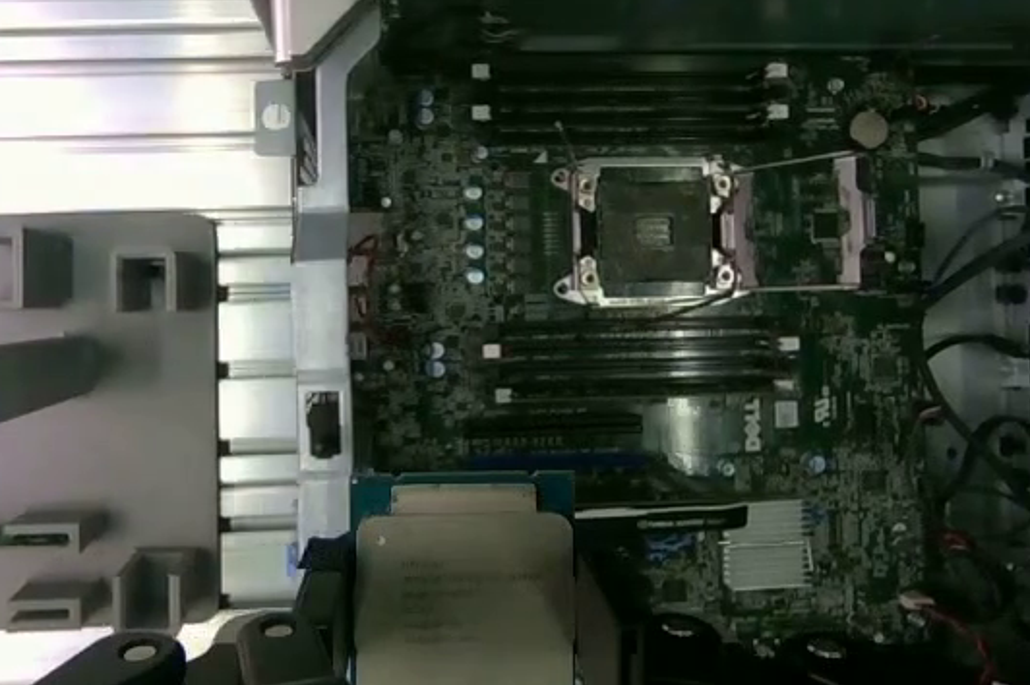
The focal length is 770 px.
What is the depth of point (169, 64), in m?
0.396
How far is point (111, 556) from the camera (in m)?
0.385
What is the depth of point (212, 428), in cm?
38.9
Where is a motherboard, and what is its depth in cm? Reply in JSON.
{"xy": [637, 281], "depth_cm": 38.6}
